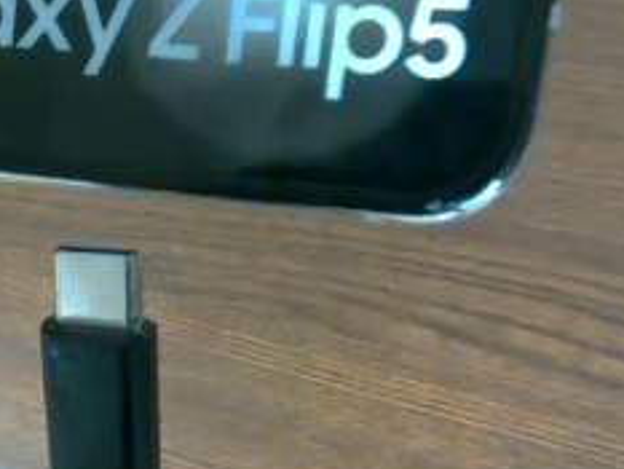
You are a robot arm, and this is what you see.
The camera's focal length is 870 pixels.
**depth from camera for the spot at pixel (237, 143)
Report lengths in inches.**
Around 3.0 inches.

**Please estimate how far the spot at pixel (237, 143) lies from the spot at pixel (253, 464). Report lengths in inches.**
Around 10.7 inches.

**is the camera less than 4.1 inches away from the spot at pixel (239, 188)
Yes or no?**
Yes.

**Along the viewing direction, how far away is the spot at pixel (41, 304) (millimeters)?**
Around 361 millimeters.

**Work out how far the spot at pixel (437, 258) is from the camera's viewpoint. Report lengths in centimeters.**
Around 34.2 centimeters.

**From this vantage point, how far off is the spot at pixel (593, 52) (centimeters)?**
Around 35.4 centimeters.

